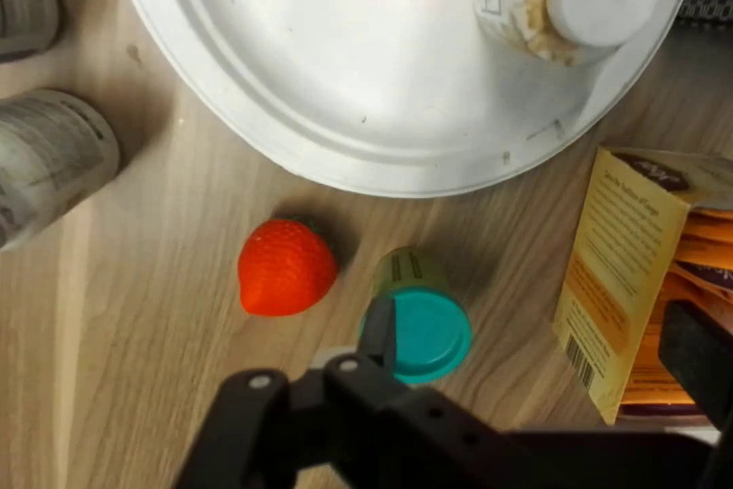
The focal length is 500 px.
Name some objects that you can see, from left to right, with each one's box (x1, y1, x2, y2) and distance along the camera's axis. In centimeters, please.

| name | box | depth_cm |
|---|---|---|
| white bottle | [0, 90, 119, 250] | 18.1 |
| white plate | [134, 0, 679, 197] | 22.4 |
| red strawberry | [238, 219, 338, 316] | 21.5 |
| teal lidded container | [373, 247, 472, 384] | 22.5 |

